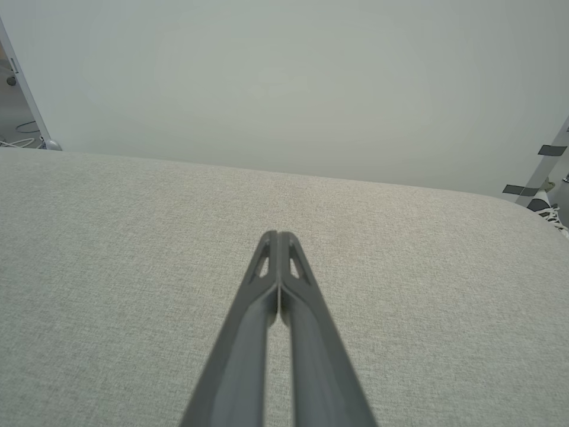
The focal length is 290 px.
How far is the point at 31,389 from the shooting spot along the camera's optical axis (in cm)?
18.3

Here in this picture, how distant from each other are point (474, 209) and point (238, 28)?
493mm

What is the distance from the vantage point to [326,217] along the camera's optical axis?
1.174 ft

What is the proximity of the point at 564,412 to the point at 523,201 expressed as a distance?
54.4cm

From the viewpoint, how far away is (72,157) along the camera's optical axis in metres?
0.46

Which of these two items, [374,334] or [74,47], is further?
[74,47]

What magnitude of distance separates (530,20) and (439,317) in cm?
49.5

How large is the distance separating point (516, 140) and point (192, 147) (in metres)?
0.68

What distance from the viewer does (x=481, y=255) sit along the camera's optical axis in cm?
33.0

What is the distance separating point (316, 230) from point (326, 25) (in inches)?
14.96

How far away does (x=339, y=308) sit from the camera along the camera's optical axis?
0.25 metres

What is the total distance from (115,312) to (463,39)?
615 millimetres

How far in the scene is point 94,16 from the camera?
547mm

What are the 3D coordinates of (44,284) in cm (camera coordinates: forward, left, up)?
(24.5, 21.6, -6.5)

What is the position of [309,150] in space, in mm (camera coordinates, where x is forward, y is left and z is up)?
(640, -56, 137)

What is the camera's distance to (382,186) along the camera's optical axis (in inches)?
17.74

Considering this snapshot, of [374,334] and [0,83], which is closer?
[374,334]

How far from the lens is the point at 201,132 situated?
66.2cm

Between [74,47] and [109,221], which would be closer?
[109,221]

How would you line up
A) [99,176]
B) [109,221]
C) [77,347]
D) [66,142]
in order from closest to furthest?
[77,347], [109,221], [99,176], [66,142]

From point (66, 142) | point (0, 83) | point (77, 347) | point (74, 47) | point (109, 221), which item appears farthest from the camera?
point (0, 83)

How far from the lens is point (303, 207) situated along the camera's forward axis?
37.2cm

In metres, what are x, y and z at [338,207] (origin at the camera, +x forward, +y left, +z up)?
(0.379, -0.070, 0.007)
